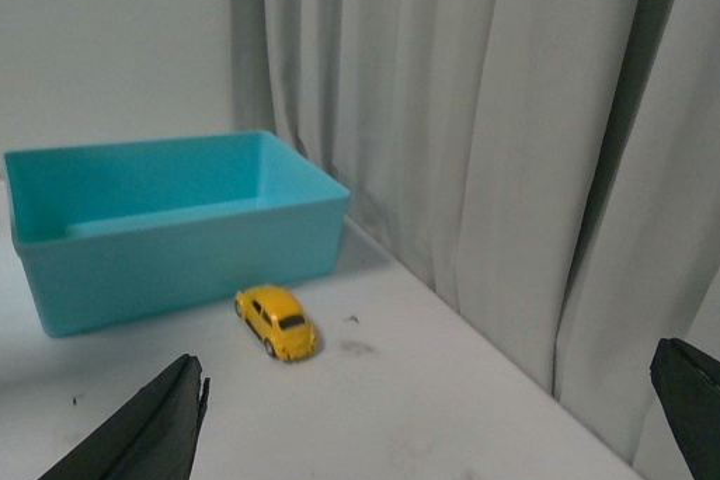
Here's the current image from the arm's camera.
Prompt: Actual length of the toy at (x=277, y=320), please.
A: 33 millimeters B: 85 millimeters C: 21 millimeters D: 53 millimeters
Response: B

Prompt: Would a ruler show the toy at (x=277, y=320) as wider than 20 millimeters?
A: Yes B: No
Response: A

